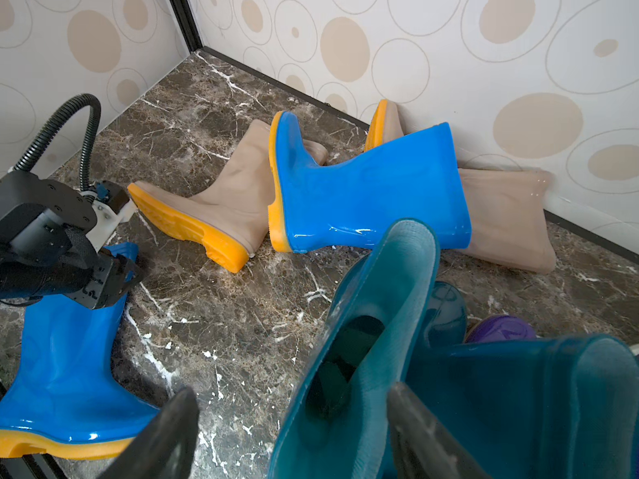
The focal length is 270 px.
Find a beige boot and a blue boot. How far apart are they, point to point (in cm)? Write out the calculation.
Beige boot: pixel (220, 218), depth ~ 42.9 cm
Blue boot: pixel (337, 205), depth ~ 40.6 cm
Gap in the image plane ~ 18.0 cm
Depth gap = 42.9 - 40.6 = 2.3 cm
Distance = sqrt(gap in the image plane**2 + depth gap**2) = sqrt(18.0**2 + 2.3**2) = 18.1 cm
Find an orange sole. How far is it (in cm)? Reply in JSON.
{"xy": [182, 227], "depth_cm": 43.6}
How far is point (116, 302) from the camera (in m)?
0.377
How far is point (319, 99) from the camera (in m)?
0.629
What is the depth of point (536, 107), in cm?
39.5
